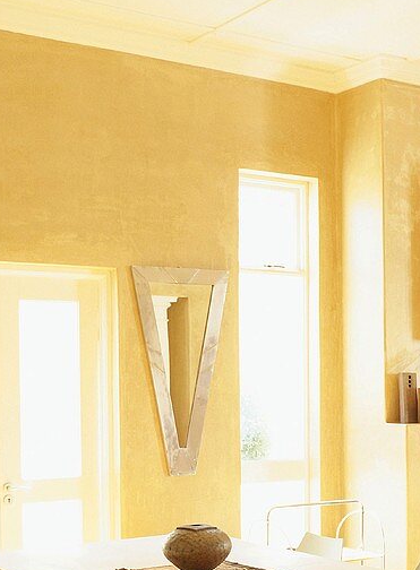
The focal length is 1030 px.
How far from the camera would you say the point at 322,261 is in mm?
6324

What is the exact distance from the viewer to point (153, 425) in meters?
5.55

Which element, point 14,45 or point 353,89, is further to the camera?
point 353,89

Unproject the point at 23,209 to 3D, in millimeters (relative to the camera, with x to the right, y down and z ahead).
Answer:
(-931, -368, 5252)

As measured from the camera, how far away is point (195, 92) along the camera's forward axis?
5.91 m

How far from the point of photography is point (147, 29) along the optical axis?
5.61m

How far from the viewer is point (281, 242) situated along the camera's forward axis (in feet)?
20.8

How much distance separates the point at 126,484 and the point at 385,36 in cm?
280

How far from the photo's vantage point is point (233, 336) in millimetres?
5913

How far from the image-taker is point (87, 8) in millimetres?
5330

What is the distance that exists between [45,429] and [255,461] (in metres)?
1.37

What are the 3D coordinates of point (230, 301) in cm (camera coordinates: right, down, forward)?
(12, 10, 593)

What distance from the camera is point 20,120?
17.4ft

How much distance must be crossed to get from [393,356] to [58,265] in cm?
204

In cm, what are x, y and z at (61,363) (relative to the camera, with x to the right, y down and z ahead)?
(-79, 42, 546)

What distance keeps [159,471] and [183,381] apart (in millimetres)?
512

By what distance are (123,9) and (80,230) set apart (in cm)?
111

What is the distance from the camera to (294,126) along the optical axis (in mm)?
6280

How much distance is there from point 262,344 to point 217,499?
1.00 m
